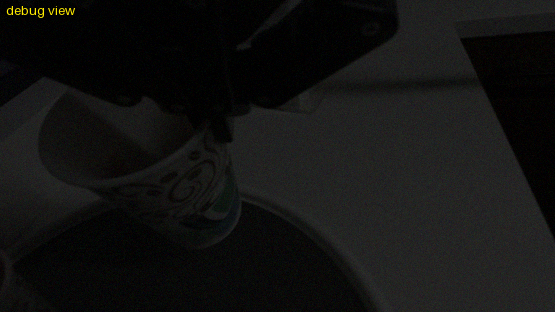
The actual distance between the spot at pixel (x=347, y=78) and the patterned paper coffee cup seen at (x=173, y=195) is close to 18.2 inches.
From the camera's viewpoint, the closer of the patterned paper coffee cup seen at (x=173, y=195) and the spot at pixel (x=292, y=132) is the patterned paper coffee cup seen at (x=173, y=195).
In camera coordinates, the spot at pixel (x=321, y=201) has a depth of 14.1 inches.
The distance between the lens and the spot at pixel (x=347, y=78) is 21.8 inches.
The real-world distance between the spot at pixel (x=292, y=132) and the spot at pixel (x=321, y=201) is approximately 5.5 inches.
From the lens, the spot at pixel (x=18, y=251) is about 13.5 inches away.
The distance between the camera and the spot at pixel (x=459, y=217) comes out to 12.4 inches.
